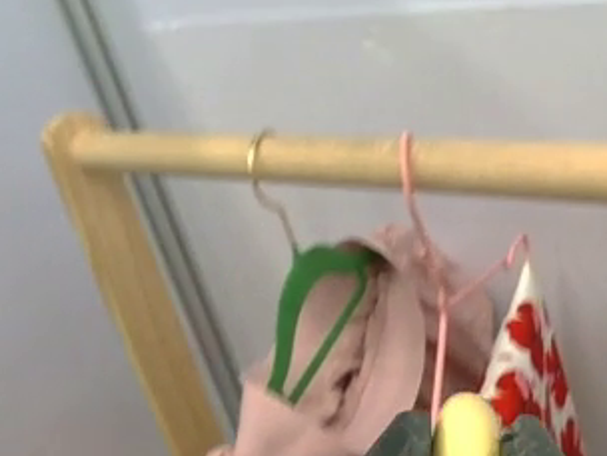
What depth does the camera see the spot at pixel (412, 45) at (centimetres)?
Roughly 75.6 cm.
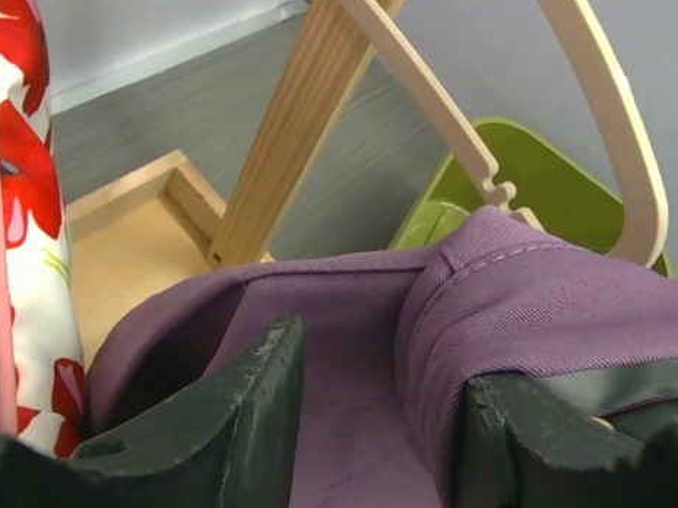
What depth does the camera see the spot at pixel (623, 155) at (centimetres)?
Roughly 24.2 cm.
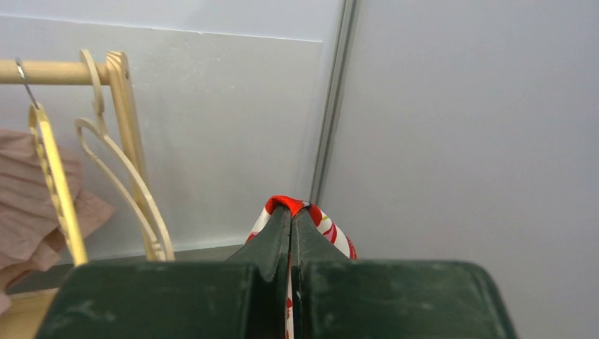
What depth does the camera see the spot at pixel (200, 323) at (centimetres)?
Roughly 3.0 cm.
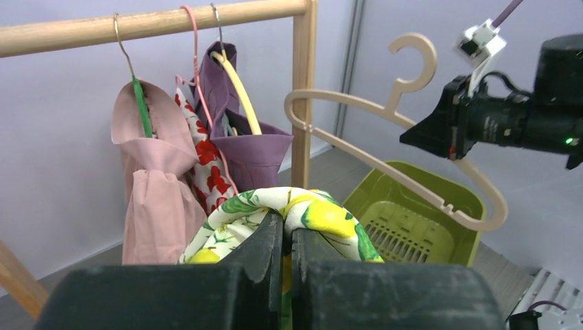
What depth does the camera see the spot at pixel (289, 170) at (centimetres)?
Roughly 103.2 cm.
